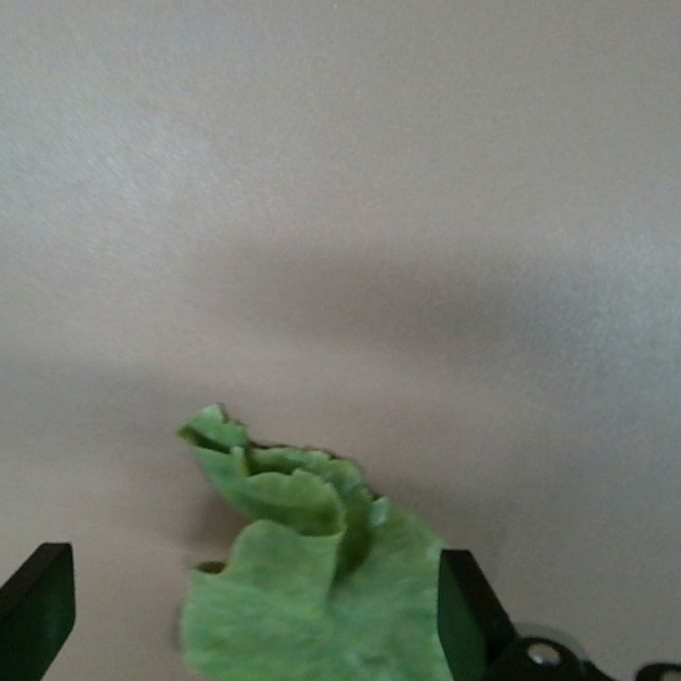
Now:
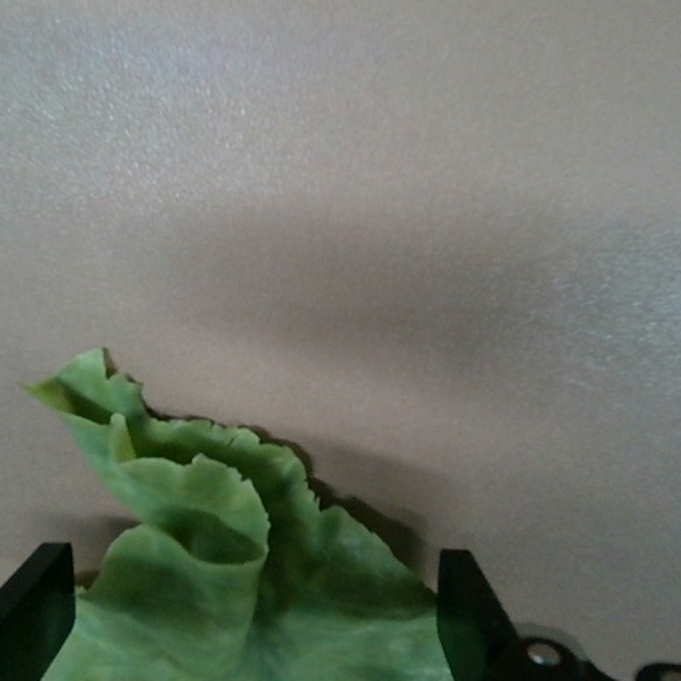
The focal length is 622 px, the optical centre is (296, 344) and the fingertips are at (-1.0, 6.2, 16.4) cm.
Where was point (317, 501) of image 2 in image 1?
[370, 494]
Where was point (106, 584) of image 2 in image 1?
[235, 566]
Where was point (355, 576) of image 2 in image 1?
[401, 543]
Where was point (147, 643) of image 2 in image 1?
[257, 606]
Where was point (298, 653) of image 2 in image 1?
[364, 601]
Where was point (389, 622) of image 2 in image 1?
[425, 574]
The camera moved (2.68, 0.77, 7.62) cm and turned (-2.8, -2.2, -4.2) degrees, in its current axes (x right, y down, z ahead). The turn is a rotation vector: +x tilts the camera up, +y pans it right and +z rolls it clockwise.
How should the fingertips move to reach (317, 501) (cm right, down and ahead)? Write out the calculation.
Same point in image 1: (370, 494)
Lens distortion: small
Corrected for the turn = (370, 494) rotated by (2.8, 2.2, 4.2) degrees = (383, 469)
Shift in x = 383 - 317 = 66 px
Pixels from centre = 383 - 296 = 87 px
Depth = (focal length · move right - pixels from centre · move ahead) / shift = (622 · 2.68 - 87 · 7.62) / 66 = (1666.96 - 662.94) / 66 = 1004.02 / 66 = 15.2 cm
Right of the camera = (x - centre x) · depth / focal length = (317 - 296) · 15.2 / 622 = 0.5 cm
Down from the camera = (y - centre y) · depth / focal length = (501 - 344) · 15.2 / 622 = 3.8 cm
Offset = (right, down, depth) - fingertips = (0.5, 3.8, 15.2) - (-1.0, 6.2, 16.4) = (1.5, -2.4, -1.2) cm
Between the fingers? no
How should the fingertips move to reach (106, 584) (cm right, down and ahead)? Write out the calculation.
Same point in image 1: (235, 566)
Lens distortion: small
Corrected for the turn = (235, 566) rotated by (2.8, 2.2, 4.2) degrees = (245, 528)
Shift in x = 245 - 106 = 139 px
Pixels from centre = 245 - 296 = -51 px
Depth = (focal length · move right - pixels from centre · move ahead) / shift = (622 · 2.68 - (-51) · 7.62) / 139 = (1666.96 - (-388.62)) / 139 = 2055.58 / 139 = 14.8 cm
Right of the camera = (x - centre x) · depth / focal length = (106 - 296) · 14.8 / 622 = -4.5 cm
Down from the camera = (y - centre y) · depth / focal length = (584 - 344) · 14.8 / 622 = 5.7 cm
Offset = (right, down, depth) - fingertips = (-4.5, 5.7, 14.8) - (-1.0, 6.2, 16.4) = (-3.5, -0.5, -1.6) cm
Between the fingers? maybe
